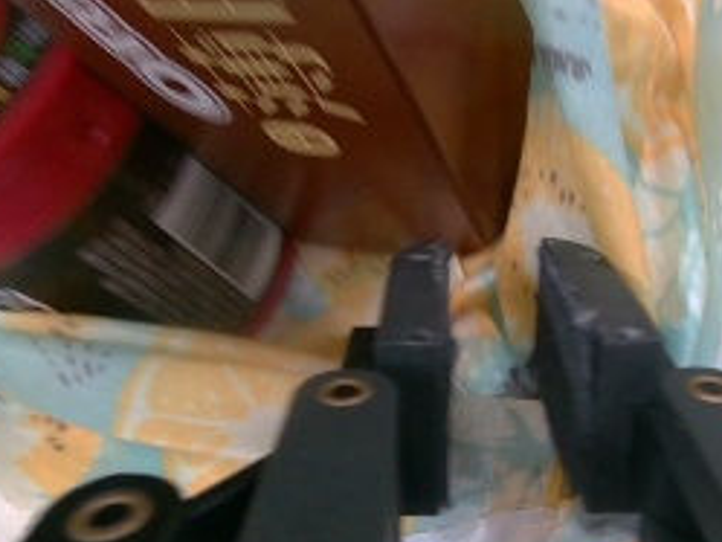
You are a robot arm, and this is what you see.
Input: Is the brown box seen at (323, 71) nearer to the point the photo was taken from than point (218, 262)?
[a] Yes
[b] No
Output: [a]
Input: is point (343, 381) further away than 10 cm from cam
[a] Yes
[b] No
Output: [b]
